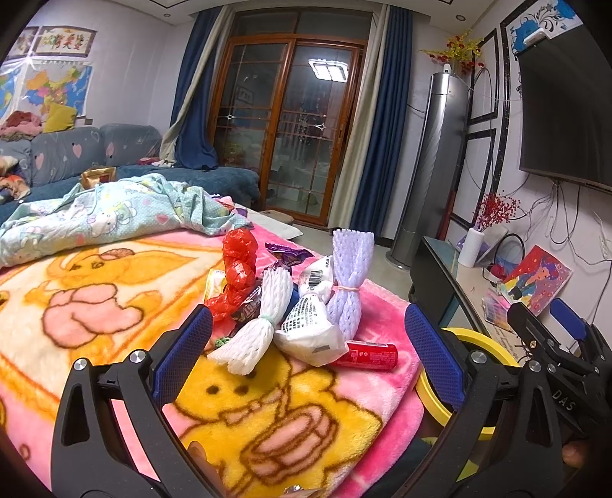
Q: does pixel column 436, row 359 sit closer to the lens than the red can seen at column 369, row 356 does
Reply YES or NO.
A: YES
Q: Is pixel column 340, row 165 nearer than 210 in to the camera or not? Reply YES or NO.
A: YES
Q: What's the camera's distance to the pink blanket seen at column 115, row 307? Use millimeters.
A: 240 mm
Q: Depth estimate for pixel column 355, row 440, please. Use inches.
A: 6.3 in
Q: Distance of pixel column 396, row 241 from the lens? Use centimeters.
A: 201.5 cm
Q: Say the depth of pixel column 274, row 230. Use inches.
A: 41.1 in
